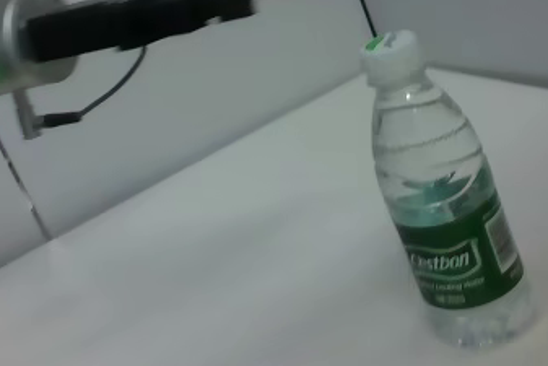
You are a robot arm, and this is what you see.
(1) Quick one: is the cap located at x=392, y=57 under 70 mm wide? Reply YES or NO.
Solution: YES.
